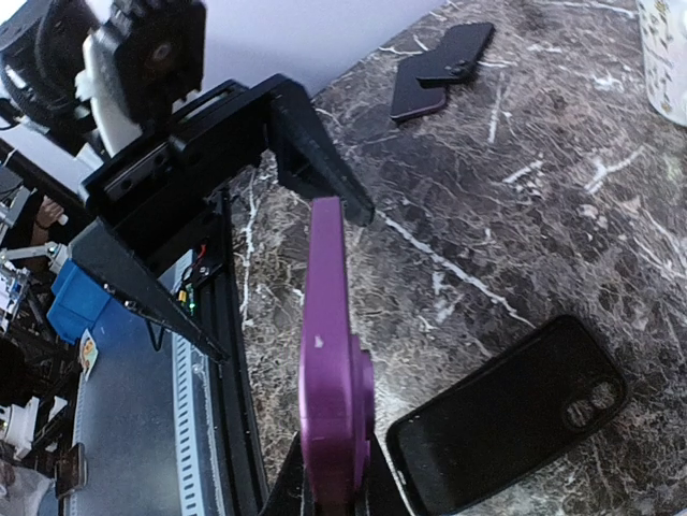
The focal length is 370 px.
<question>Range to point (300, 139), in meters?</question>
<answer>around 0.166 m</answer>
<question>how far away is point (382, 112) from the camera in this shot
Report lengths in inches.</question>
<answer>around 17.6 in</answer>
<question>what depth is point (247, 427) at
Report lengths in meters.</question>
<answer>around 0.316 m</answer>
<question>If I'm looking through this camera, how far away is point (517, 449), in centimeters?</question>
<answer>around 17.9 cm</answer>
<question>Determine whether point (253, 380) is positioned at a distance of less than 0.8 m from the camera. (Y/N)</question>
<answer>Y</answer>
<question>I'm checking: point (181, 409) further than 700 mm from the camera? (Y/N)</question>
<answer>N</answer>
